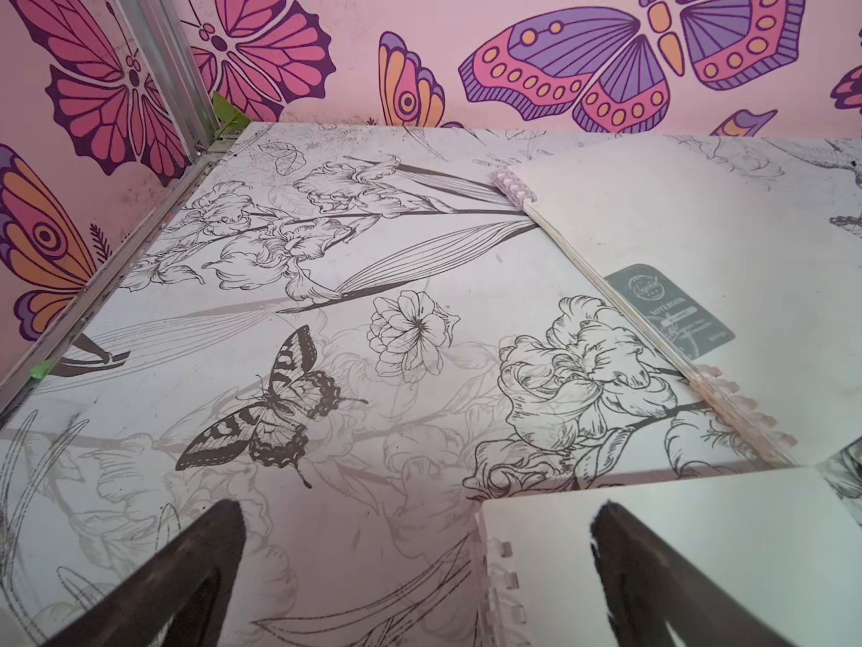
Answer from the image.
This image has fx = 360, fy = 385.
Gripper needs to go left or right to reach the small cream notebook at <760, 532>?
Right.

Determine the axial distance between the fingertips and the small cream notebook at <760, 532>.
3.4 cm.

